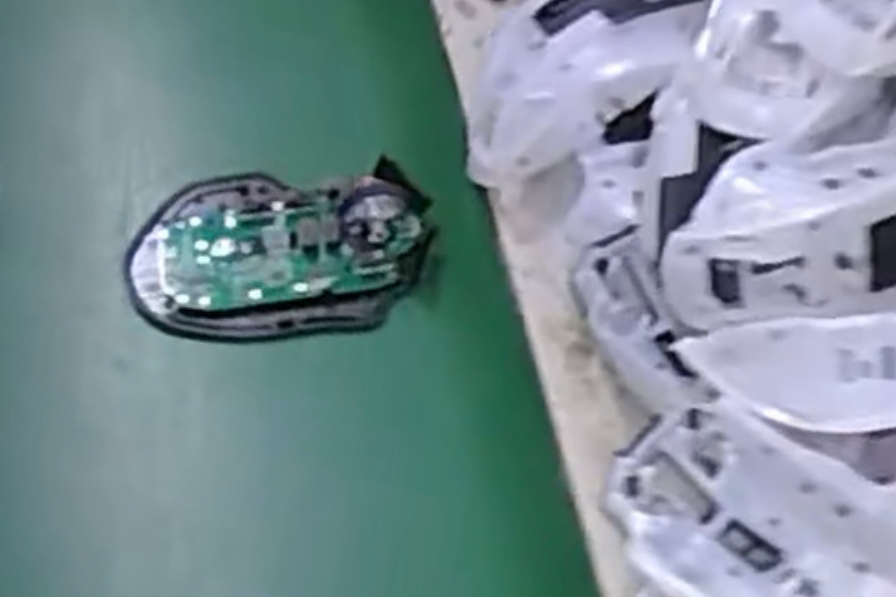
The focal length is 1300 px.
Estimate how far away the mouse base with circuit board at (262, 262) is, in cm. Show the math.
Endpoints: (124, 270), (437, 237)
Actual size ~ 12.1 cm
Size in pixels = sqrt((437 - 124)**2 + (270 - 237)**2) = 315 px
Depth = focal length * actual size / size in pixels = 1300 * 12.1 / 315 = 49.9 cm
